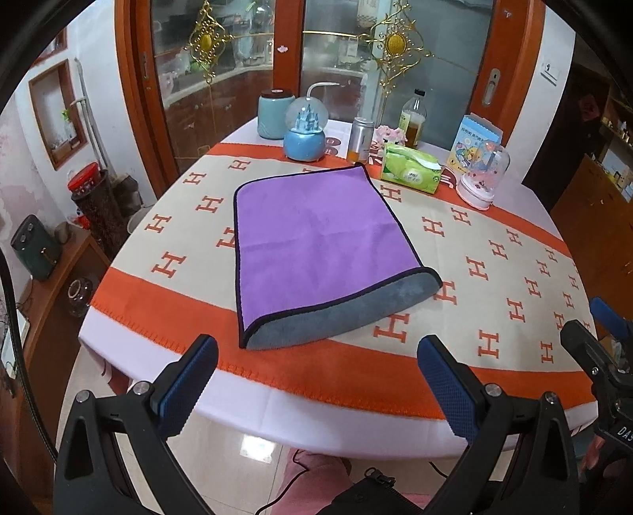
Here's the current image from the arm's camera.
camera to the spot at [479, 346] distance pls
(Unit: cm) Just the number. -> 29.5
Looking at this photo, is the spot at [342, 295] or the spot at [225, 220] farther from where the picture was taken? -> spot at [225, 220]
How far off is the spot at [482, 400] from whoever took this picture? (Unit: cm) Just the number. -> 6.0
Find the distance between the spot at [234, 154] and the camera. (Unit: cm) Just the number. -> 54.9
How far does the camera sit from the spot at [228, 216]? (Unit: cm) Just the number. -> 41.2
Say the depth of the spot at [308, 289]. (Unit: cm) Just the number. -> 33.0
